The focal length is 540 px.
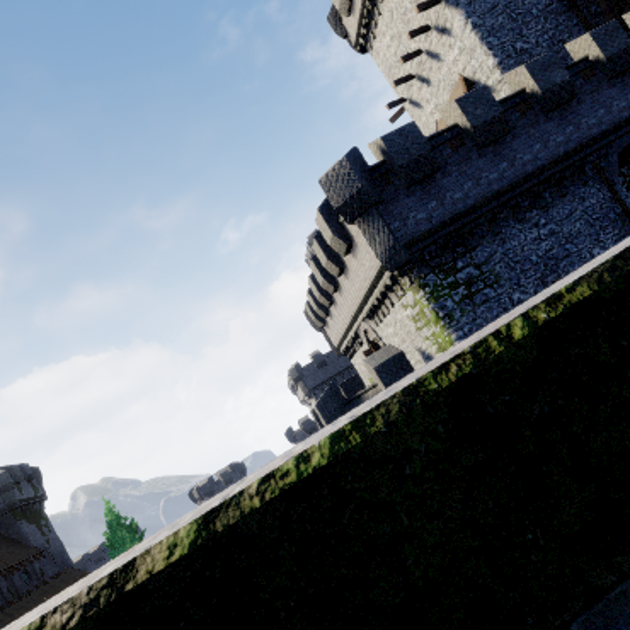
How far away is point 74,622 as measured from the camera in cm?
118

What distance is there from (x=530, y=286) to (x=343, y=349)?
19065 millimetres

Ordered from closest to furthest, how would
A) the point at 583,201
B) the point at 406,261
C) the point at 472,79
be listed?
the point at 406,261 < the point at 583,201 < the point at 472,79

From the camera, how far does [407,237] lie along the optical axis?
17.6 meters

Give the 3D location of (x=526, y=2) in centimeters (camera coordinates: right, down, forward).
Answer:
(1042, -1509, 2582)

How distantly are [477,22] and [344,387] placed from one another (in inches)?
792

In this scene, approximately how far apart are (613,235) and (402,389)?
2029 centimetres

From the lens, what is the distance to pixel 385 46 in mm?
33534

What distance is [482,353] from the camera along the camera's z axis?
135 centimetres

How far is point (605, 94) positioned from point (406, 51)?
15.4 m

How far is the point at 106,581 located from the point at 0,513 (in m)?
62.0

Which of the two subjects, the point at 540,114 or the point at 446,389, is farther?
the point at 540,114

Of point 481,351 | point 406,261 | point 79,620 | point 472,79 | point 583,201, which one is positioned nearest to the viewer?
point 79,620

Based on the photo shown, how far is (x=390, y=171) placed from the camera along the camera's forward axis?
1804 centimetres

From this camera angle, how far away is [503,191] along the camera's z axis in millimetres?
18126

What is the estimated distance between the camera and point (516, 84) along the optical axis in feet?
63.6

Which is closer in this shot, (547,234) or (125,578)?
(125,578)

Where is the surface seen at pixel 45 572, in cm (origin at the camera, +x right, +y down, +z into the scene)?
(-2441, 2390, 5257)

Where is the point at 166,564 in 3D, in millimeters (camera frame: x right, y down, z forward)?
(-313, 543, 1208)

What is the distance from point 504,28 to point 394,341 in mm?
15856

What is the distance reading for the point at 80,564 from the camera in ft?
258

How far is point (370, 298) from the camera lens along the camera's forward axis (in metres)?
22.9

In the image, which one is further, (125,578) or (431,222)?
(431,222)
